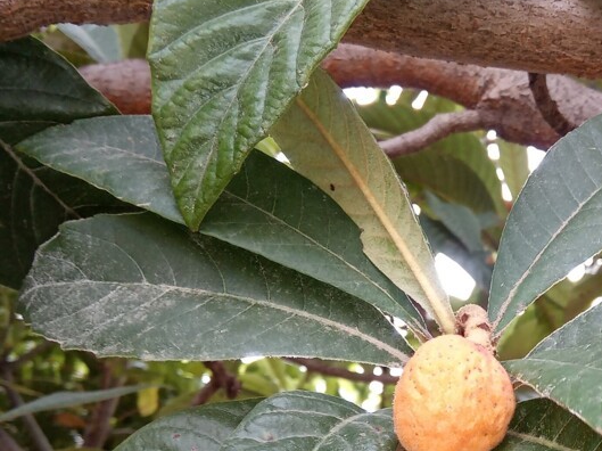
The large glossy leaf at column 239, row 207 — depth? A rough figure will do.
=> Around 494 mm
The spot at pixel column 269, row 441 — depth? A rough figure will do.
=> Around 444 mm
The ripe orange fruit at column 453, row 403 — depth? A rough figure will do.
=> Around 433 mm
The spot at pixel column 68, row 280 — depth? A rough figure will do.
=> Around 488 mm
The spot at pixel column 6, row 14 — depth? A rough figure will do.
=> Around 509 mm
